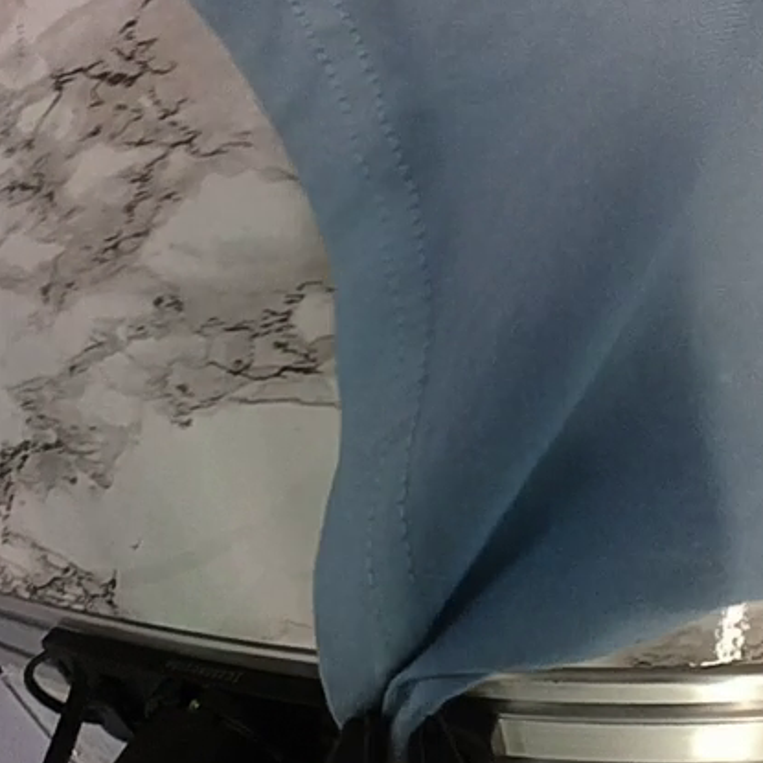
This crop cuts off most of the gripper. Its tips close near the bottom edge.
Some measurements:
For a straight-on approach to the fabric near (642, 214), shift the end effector 3.7cm right and 8.0cm up.
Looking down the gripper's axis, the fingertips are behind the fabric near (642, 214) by 2.9cm.
